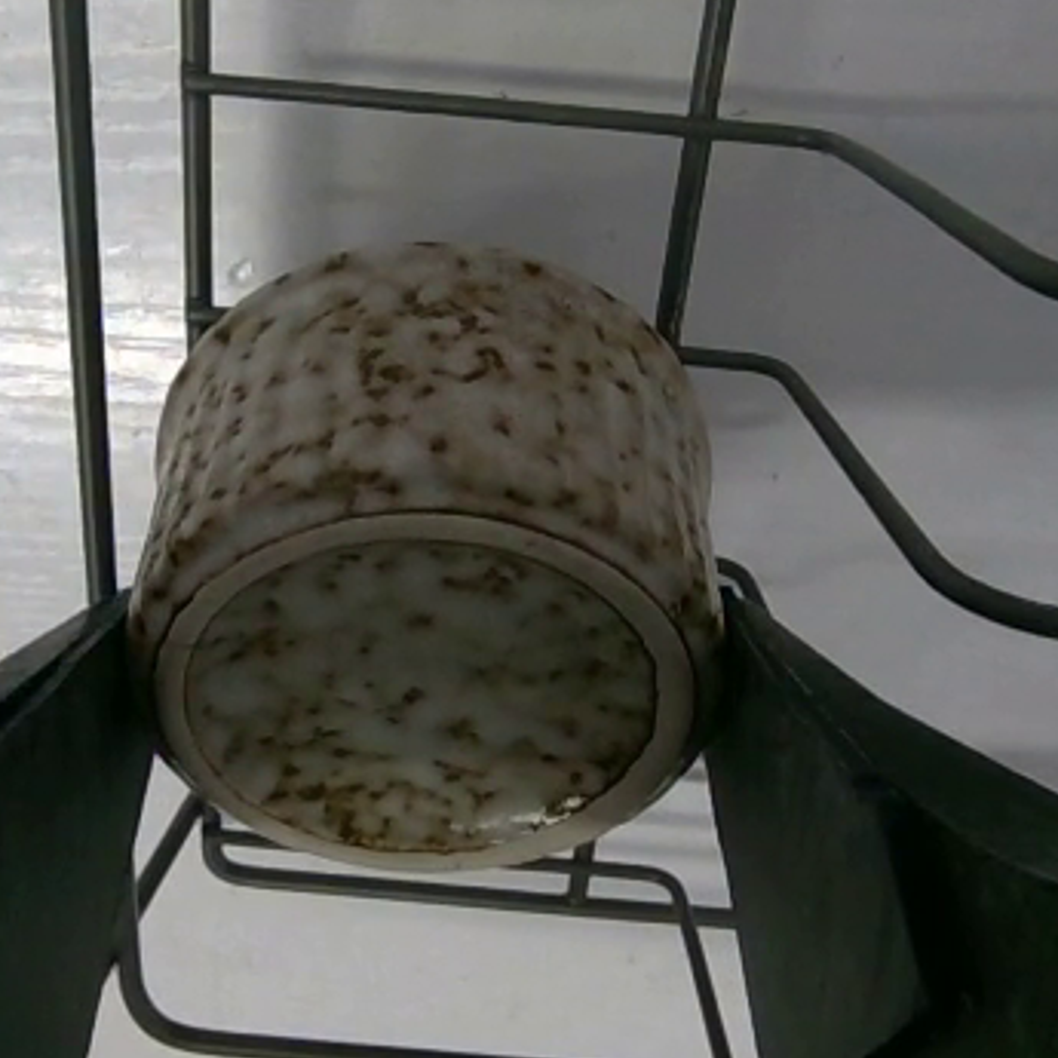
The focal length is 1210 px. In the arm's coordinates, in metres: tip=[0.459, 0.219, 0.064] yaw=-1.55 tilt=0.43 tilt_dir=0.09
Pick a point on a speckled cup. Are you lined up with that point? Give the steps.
Speckled cup: at (424, 550)
Where the gripper would land: (427, 625)
Gap right in the image ~ 0.003 m
Gap up in the image ~ 0.025 m
Image right, in the arm's axes = (cos(yaw), sin(yaw)) = (cos(-1.55), sin(-1.55)) = (0.021, -1.000)
Image up, in the arm's axes = (-sin(yaw), cos(yaw)) = (1.000, 0.021)
Move = gap right * image right + gap up * image up = 0.003 * (0.021, -1.000) + 0.025 * (1.000, 0.021) = (0.025, -0.002) m
New position = tip + move = (0.459, 0.219) + (0.025, -0.002) = (0.484, 0.217) m
Distance to move = sqrt(0.025**2 + (-0.002)**2) = 0.025 m
Lined up (within 0.02 m)? 0.025 >= 0.02, so no
